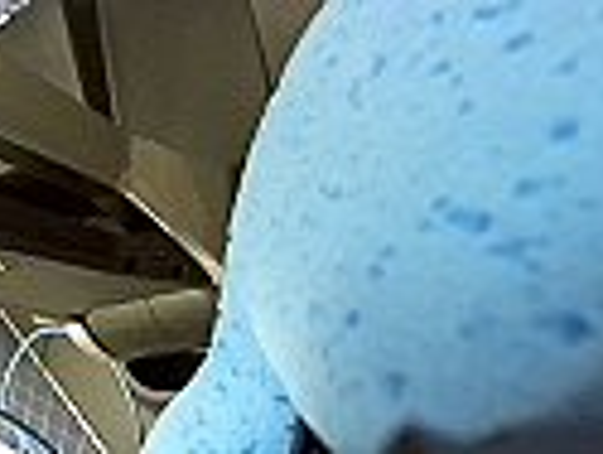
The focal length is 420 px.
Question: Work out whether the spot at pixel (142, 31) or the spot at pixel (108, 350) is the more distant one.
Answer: The spot at pixel (142, 31)

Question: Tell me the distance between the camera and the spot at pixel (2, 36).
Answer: About 0.430 m

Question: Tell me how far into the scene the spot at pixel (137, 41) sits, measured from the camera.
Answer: About 0.425 m

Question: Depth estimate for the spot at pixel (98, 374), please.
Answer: About 0.437 m

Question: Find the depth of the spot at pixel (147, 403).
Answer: About 0.421 m

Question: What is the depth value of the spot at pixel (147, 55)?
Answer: About 0.421 m

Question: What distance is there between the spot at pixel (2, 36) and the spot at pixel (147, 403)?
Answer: About 0.416 m

